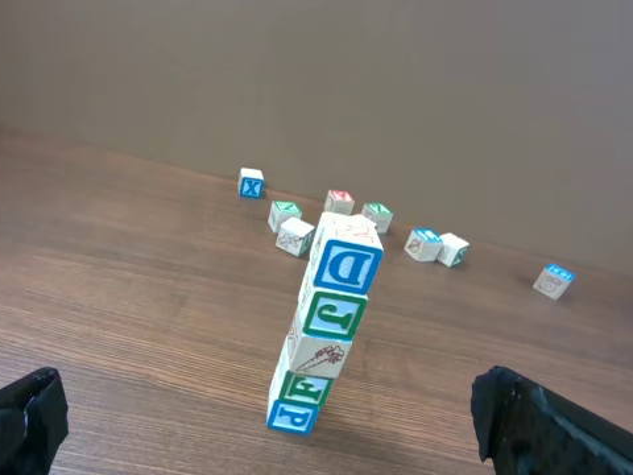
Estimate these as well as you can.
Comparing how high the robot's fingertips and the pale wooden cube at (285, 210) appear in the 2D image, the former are lower.
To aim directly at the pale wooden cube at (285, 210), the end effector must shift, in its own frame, down.
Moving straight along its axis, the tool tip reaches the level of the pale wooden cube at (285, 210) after 0.401 m.
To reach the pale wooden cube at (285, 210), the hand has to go right.
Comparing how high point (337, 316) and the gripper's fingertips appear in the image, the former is higher.
